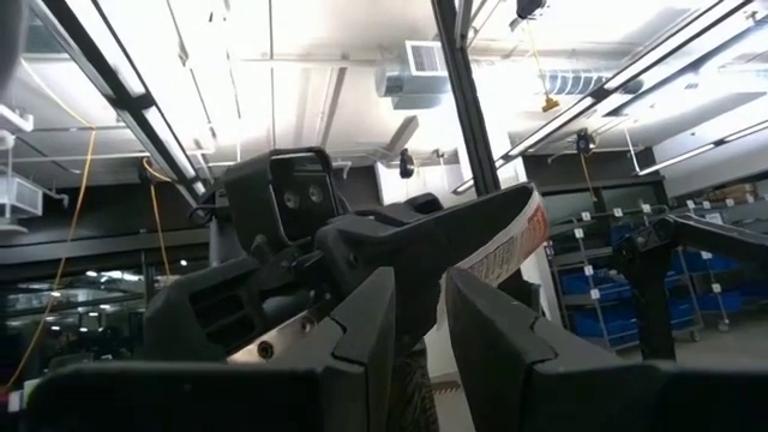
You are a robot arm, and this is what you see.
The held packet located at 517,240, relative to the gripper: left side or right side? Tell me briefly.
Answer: Right!
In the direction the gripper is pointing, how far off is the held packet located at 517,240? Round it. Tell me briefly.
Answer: Around 3cm to go.
